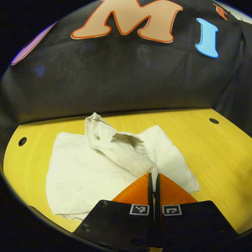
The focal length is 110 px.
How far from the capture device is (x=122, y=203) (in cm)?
7.0

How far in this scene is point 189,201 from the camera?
0.213ft

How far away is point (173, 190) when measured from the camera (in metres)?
0.088

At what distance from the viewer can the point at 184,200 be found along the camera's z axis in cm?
6.8

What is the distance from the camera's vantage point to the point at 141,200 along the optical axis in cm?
7.8

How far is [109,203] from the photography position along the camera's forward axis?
0.070 meters

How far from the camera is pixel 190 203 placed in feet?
0.186

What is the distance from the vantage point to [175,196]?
76 millimetres

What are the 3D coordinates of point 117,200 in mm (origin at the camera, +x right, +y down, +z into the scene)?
(-13, 75, 80)

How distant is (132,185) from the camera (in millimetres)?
105
